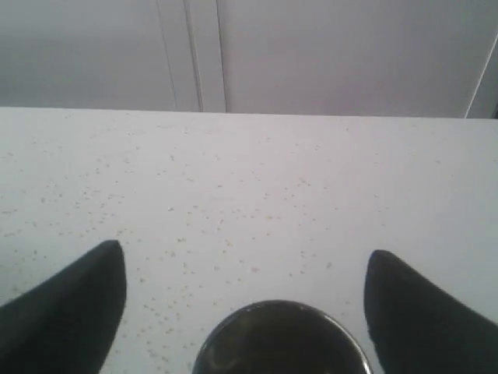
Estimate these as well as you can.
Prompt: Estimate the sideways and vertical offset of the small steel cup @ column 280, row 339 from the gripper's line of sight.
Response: You'd go 0.6 inches right and 2.4 inches down.

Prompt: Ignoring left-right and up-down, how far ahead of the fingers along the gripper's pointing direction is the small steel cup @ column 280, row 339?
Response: Approx. 1.4 inches.

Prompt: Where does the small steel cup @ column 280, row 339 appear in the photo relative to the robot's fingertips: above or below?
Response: In the photo, the small steel cup @ column 280, row 339 is below the robot's fingertips.

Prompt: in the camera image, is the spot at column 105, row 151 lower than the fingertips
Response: No.

